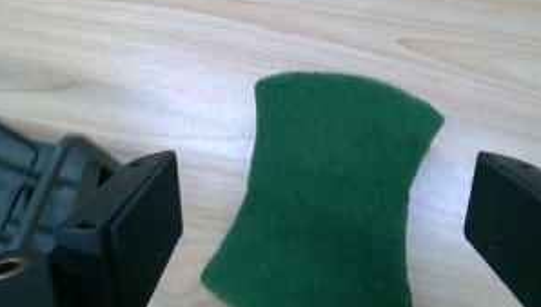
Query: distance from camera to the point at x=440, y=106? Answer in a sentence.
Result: It's about 18.0 cm away.
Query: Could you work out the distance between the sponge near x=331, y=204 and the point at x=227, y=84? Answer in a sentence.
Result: It's about 8.8 cm.
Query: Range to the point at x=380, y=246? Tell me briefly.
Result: Maybe 13.6 cm.
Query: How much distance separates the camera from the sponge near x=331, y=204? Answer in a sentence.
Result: It's 14.2 cm away.
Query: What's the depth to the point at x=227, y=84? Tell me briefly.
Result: Depth: 19.7 cm.
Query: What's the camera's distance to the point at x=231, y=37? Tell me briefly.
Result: 20.7 cm from the camera.
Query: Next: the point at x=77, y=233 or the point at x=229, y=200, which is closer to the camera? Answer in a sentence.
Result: It's the point at x=77, y=233.
